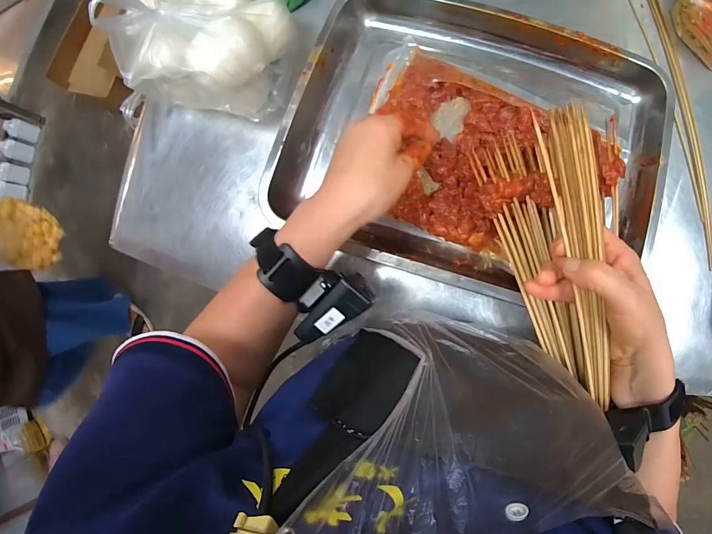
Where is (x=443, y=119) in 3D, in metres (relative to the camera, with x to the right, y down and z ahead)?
(0.089, -0.156, 0.390)

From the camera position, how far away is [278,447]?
193 mm

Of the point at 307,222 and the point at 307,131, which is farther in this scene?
the point at 307,131

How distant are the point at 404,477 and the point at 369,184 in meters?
0.198

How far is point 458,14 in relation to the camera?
0.365m

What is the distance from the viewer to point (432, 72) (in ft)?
1.208

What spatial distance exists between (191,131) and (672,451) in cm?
63.5

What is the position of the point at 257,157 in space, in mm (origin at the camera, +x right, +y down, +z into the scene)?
(-120, -125, 447)

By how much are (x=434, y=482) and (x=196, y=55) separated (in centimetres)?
38.7

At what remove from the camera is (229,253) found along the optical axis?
1.465 feet

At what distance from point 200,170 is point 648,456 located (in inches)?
22.06

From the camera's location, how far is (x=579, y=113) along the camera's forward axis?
0.736 ft

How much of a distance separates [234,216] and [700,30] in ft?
2.023

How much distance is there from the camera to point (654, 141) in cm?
30.5

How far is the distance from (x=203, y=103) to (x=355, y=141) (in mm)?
210

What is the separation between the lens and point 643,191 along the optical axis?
1.028ft

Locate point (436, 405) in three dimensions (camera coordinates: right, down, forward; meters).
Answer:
(0.040, 0.074, 0.198)

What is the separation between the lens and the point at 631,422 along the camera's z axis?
22.1cm

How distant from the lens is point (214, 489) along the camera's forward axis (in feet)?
0.510
